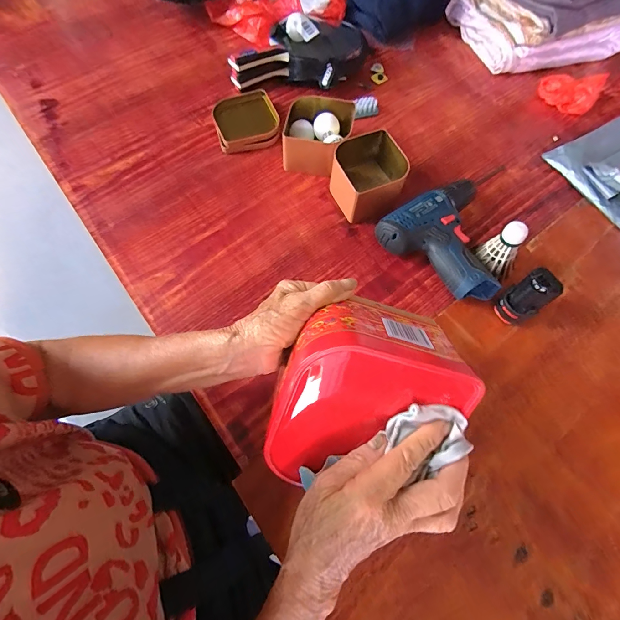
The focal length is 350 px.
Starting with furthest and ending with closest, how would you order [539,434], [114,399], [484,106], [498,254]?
[484,106]
[498,254]
[539,434]
[114,399]

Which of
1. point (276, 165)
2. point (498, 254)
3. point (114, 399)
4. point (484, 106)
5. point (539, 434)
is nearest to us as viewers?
point (114, 399)

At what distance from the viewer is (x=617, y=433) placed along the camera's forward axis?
1.295 ft

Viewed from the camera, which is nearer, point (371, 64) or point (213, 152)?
point (213, 152)

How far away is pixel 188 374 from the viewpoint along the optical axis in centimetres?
30.2

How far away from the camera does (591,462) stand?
0.38 m

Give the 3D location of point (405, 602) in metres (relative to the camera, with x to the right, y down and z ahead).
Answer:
(0.088, 0.270, 0.323)

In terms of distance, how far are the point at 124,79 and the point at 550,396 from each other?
0.82 meters

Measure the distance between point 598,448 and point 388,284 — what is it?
0.975 ft

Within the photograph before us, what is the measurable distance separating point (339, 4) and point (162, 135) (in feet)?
1.50

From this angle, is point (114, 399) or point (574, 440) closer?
point (114, 399)

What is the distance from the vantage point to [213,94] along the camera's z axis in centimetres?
61.7

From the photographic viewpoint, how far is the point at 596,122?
24.99 inches

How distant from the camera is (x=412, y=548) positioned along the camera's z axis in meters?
0.34

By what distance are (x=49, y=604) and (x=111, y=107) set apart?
671mm

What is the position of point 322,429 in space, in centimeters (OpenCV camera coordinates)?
(0.9, 9.3, 27.5)

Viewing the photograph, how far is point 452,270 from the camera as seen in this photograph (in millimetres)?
443

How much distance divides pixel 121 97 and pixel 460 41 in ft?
2.21

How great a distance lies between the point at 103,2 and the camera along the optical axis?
722 millimetres

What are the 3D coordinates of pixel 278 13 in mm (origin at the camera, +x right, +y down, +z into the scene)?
(-60, -563, 668)

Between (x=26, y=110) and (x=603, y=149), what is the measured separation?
956mm

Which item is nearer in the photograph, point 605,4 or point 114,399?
point 114,399

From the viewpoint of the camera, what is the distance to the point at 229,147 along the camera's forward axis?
55.3 cm
